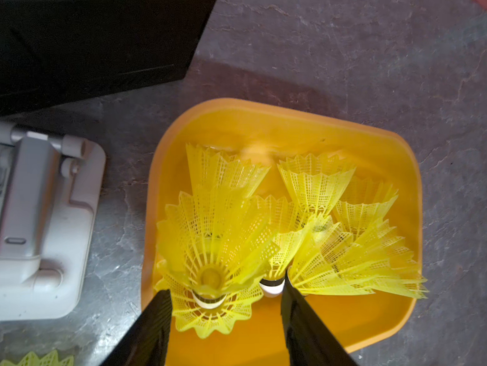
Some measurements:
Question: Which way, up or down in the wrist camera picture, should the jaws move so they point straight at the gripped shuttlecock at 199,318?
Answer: Down.

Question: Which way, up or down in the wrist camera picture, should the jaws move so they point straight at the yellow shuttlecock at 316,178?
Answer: Up.

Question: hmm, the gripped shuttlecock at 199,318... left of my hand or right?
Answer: Left.

